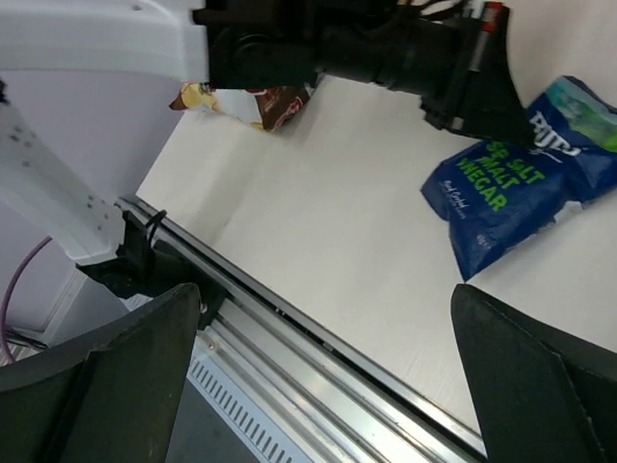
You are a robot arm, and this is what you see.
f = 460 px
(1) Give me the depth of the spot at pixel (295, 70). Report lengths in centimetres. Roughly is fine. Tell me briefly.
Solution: The depth of the spot at pixel (295, 70) is 33 cm.
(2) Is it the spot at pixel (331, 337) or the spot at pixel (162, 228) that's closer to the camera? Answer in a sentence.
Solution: Looking at the spot at pixel (331, 337) and the spot at pixel (162, 228), the camera sits closer to the spot at pixel (331, 337).
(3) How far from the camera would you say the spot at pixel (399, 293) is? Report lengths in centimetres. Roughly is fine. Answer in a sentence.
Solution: The camera sees the spot at pixel (399, 293) at a depth of 44 cm.
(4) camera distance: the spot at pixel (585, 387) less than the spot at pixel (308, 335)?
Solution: Yes
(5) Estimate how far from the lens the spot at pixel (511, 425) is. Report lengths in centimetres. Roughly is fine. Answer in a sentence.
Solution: The camera's distance to the spot at pixel (511, 425) comes out to 10 cm.
